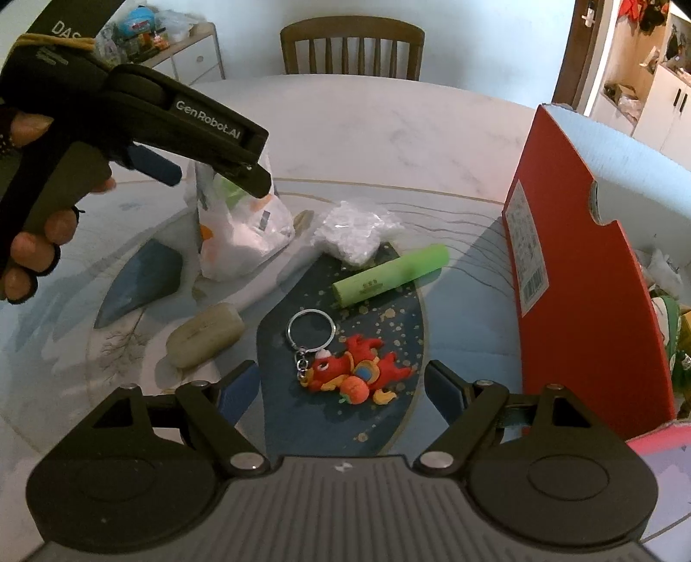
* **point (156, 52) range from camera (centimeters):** 61
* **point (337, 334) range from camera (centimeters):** 18
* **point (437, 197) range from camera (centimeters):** 25
